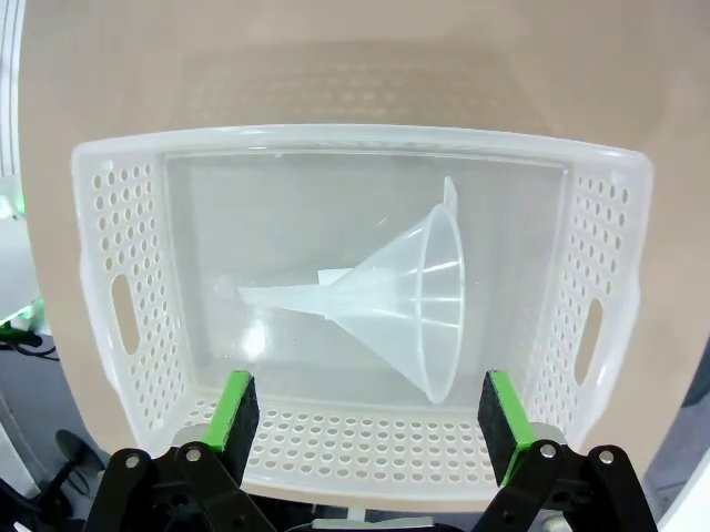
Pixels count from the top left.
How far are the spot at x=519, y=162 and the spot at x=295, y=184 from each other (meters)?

0.136 m

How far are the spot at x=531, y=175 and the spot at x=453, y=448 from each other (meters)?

0.188 m

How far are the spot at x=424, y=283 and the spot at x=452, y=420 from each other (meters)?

0.111 m

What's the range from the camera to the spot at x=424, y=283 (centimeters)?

25.2 cm

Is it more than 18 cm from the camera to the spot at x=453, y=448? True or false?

true

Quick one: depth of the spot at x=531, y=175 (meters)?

0.222 m

